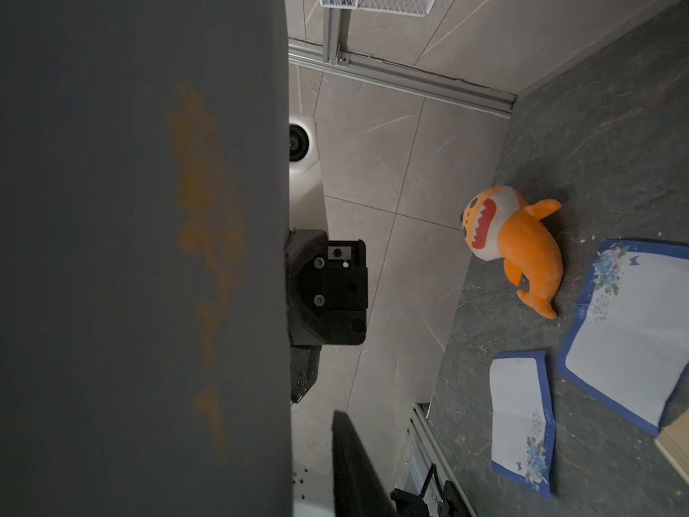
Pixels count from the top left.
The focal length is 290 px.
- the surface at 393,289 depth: 30.1 inches
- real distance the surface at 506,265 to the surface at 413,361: 14.7 inches
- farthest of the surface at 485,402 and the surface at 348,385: the surface at 348,385
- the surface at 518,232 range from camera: 18.5 inches
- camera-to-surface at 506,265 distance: 20.4 inches
